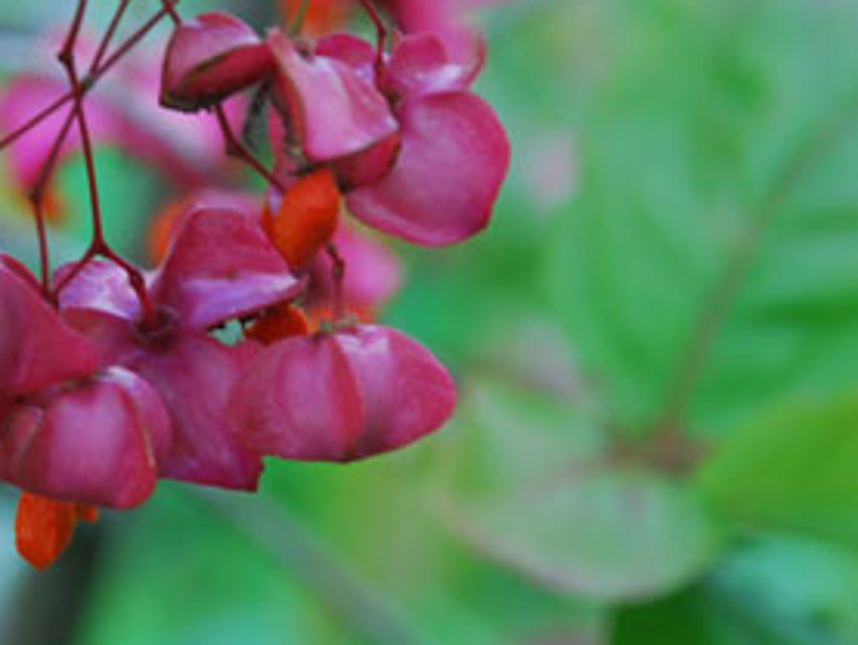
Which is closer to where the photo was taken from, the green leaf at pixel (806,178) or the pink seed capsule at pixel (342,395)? pink seed capsule
